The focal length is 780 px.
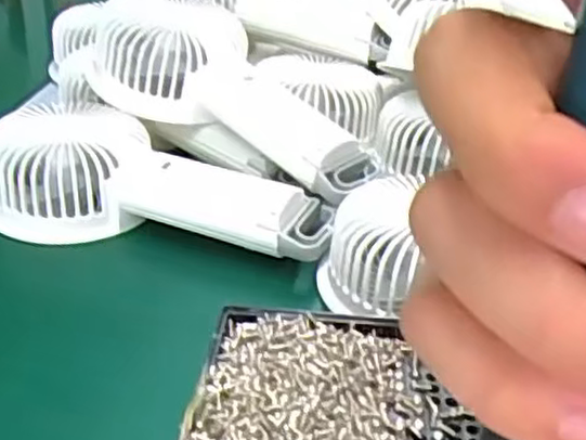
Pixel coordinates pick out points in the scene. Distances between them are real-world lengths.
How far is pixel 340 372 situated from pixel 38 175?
18.2cm

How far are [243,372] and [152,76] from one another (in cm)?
18.9

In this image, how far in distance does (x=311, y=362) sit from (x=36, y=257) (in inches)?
6.37

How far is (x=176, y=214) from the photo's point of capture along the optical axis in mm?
359

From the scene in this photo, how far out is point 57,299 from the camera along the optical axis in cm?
35.6

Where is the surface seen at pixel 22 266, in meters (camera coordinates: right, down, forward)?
(-0.127, 0.022, 0.364)

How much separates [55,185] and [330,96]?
161 mm

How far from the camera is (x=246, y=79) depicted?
0.40 meters

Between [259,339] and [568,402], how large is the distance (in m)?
0.17

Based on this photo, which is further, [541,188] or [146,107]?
[146,107]

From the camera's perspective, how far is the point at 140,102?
40.3 centimetres

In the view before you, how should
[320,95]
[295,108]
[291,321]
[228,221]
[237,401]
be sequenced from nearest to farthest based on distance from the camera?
[237,401], [291,321], [228,221], [295,108], [320,95]

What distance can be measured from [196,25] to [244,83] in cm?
4.3

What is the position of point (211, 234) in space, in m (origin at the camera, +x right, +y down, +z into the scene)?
(-0.037, 0.007, 0.357)

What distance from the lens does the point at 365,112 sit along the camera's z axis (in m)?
0.43

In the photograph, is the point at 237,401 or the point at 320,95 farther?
the point at 320,95

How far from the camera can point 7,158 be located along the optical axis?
1.200 ft

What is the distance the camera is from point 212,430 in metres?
0.25

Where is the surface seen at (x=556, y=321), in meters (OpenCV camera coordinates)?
(0.040, 0.015, 0.118)

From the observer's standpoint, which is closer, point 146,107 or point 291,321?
point 291,321

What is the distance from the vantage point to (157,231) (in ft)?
1.21

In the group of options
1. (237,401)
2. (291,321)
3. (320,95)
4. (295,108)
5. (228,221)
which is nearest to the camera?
(237,401)

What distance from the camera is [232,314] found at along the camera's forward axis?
296mm
